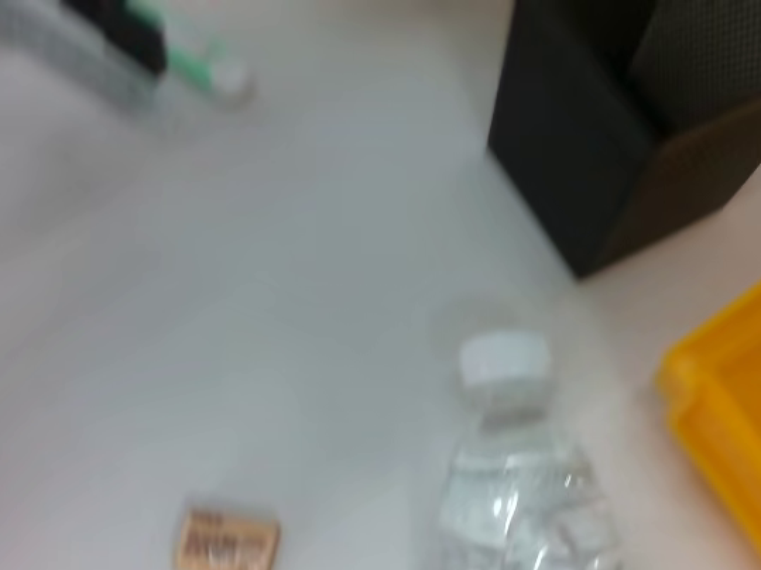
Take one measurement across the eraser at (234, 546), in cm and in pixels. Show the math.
Physical size ≈ 3.4 cm
Opposite edges: (176, 537), (275, 553)
Apparent size = √((275 − 176)² + (553 − 537)²) = 100 px
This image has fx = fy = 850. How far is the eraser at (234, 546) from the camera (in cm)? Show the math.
Depth = focal length × physical size ÷ apparent size = 850 × 3.4 ÷ 100 = 28.9 cm
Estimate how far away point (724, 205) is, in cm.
34.5
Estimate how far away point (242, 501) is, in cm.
30.5
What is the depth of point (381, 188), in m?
0.345
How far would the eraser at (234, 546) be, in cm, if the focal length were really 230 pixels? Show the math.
Depth = focal length × physical size ÷ apparent size = 230 × 3.4 ÷ 100 = 7.8 cm
